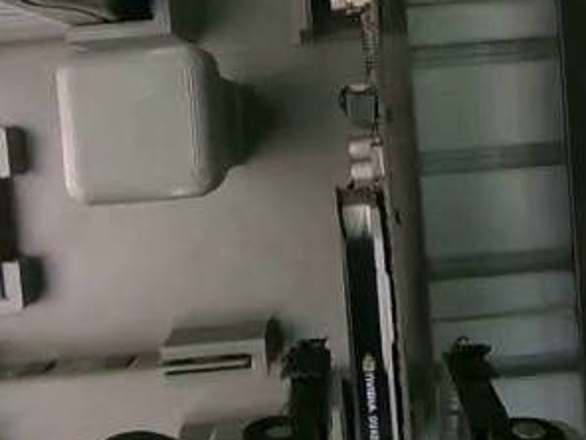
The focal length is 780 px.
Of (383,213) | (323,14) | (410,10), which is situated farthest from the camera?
(410,10)

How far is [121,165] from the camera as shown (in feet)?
0.483

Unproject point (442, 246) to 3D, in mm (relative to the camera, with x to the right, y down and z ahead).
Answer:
(56, 10, 293)

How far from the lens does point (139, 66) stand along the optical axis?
14.4cm

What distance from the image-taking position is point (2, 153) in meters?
0.280

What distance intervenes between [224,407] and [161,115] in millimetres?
176

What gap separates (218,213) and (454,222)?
0.088 metres

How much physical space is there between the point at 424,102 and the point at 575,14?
0.062m

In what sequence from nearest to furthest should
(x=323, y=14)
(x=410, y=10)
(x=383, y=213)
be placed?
1. (x=383, y=213)
2. (x=323, y=14)
3. (x=410, y=10)

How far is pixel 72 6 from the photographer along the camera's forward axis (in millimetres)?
210

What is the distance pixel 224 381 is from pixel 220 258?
1.74 inches

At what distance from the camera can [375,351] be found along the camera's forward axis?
0.711 feet

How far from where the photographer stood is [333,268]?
290mm

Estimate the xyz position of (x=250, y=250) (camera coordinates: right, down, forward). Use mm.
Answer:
(-15, 11, 291)

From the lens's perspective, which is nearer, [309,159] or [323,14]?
[323,14]

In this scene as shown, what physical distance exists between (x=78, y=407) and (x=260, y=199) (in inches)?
4.04

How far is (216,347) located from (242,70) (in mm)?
98

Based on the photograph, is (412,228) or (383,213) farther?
(412,228)

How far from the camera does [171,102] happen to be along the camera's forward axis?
0.145 meters

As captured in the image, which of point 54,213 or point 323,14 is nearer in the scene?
point 323,14

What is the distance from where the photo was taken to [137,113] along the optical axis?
0.146 m

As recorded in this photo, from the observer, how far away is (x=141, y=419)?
300 mm

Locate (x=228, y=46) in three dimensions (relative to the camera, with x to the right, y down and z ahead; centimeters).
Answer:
(-2.3, -6.3, 28.2)
